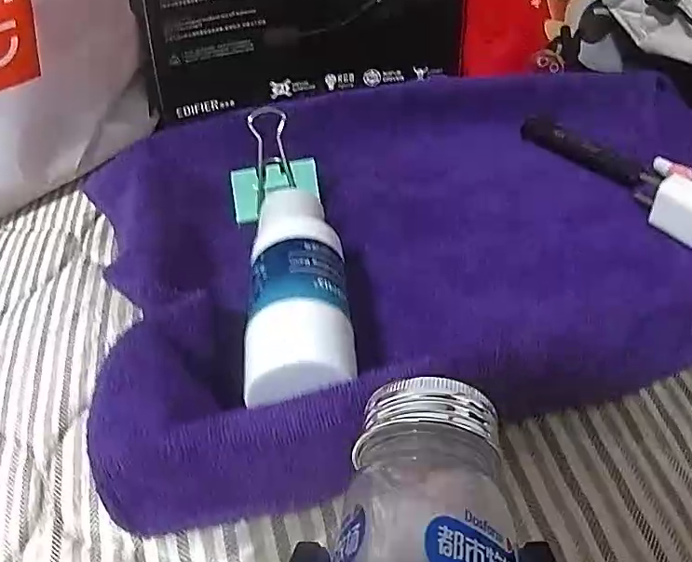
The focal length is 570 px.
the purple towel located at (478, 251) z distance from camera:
0.252 meters
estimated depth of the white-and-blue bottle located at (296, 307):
0.181 meters
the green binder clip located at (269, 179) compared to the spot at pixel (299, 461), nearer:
the spot at pixel (299, 461)
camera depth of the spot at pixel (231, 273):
0.251 meters
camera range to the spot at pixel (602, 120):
0.348 meters
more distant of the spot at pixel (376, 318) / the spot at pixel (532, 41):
the spot at pixel (532, 41)
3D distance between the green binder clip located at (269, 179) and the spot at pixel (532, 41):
0.226 meters
